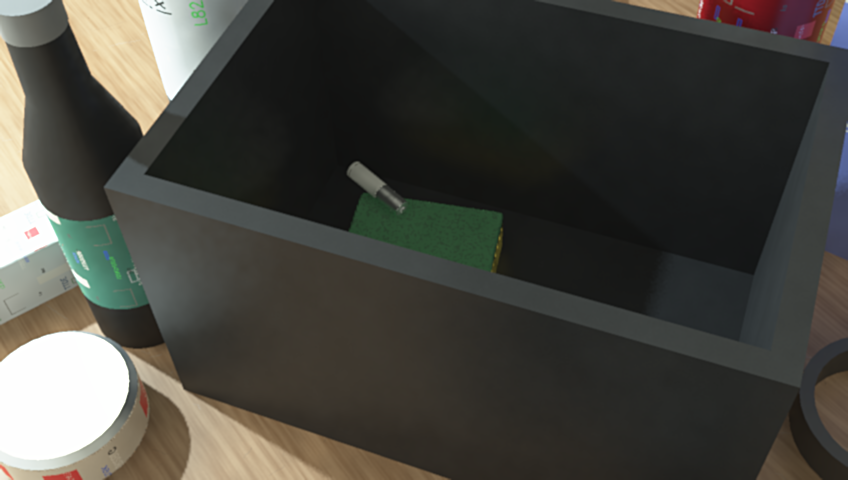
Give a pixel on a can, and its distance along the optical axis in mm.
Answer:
(69, 408), 542 mm

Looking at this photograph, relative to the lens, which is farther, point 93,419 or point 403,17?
point 403,17

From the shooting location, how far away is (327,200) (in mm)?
673

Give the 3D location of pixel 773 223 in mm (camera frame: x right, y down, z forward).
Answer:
(195, -9, 579)

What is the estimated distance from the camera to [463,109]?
610 millimetres

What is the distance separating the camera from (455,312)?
42.9 cm

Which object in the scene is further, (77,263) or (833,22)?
(833,22)

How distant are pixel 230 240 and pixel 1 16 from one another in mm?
135

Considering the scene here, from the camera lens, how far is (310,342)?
0.49 m

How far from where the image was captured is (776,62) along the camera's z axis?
1.663 ft

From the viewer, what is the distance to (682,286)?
0.62m

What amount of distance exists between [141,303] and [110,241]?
2.19 inches

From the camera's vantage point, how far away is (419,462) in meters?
0.55

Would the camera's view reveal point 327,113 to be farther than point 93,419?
Yes

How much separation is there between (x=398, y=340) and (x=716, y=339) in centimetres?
14.0

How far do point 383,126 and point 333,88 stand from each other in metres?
0.04

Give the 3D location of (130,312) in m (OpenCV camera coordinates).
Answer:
(-0.164, 0.040, 0.579)

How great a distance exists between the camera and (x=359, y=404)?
522mm
